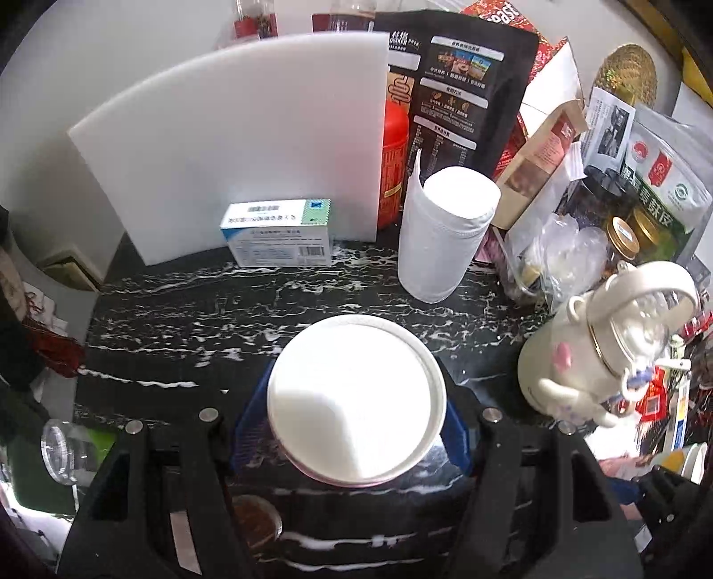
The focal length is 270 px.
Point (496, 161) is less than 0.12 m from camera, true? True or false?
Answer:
false
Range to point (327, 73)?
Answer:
16.2 cm
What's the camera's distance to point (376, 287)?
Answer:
30.7 cm
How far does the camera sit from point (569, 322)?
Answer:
16.3 cm
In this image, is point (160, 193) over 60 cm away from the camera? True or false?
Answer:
false
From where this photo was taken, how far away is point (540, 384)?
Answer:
16.0 cm
